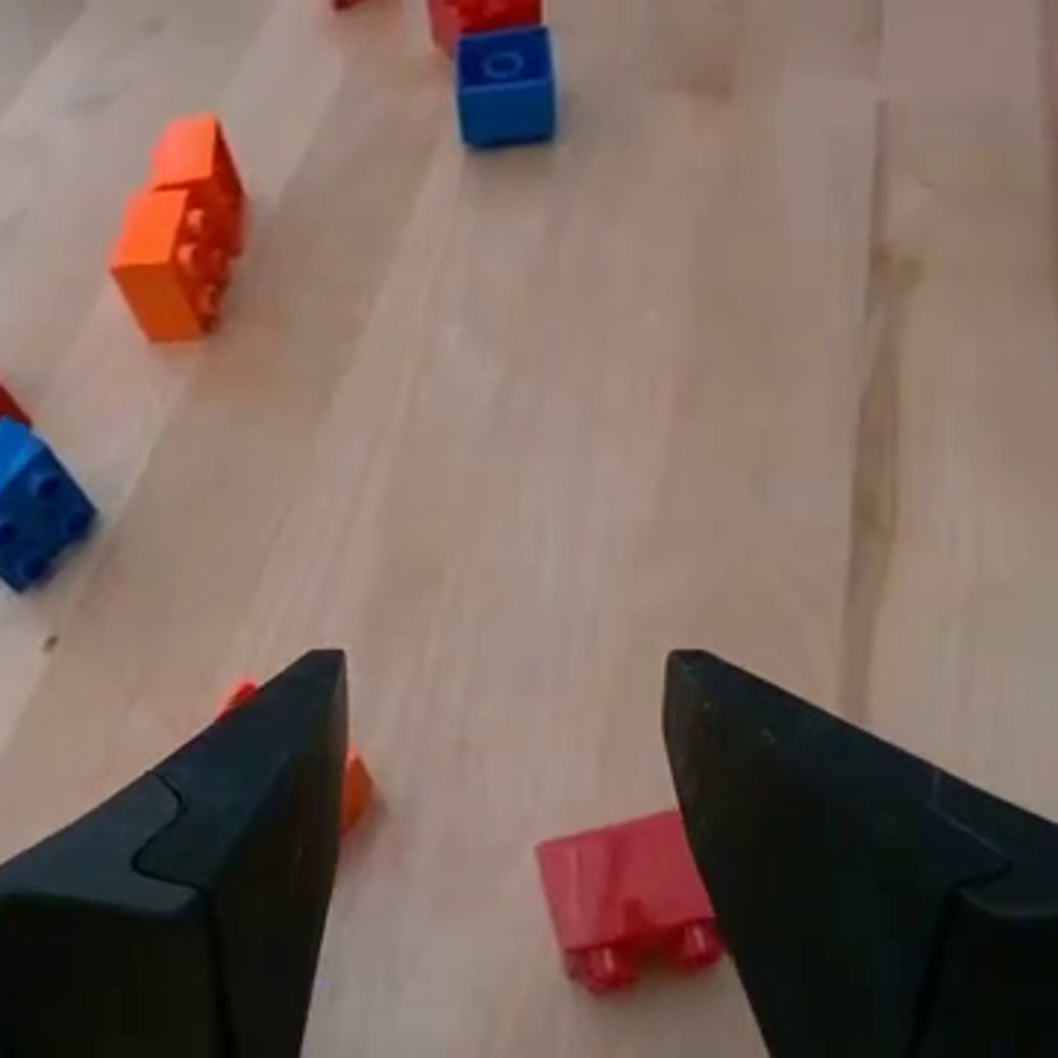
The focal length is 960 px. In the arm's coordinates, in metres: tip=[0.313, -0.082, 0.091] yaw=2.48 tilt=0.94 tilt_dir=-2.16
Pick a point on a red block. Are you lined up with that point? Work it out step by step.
Red block: pixel (633, 900)
Spot straight below the gripper: (514, 909)
Error right in the picture ≈ 0.021 m
Error up in the picture ≈ -0.007 m
Picture right, in the arm's axes = (cos(yaw), sin(yaw)) = (cos(2.48), sin(2.48)) = (-0.789, 0.614)
Picture up, in the arm's axes = (-sin(yaw), cos(yaw)) = (-0.614, -0.789)
Move = error right × picture right + error up × picture up = 0.021 × (-0.789, 0.614) + (-0.007) × (-0.614, -0.789) = (-0.012, 0.018) m
New position = tip + move = (0.313, -0.082) + (-0.012, 0.018) = (0.301, -0.064) m
Length of the move = √((-0.012)² + 0.018²) = 0.022 m
Lined up (within 0.02 m)? 0.022 ≥ 0.02, so no
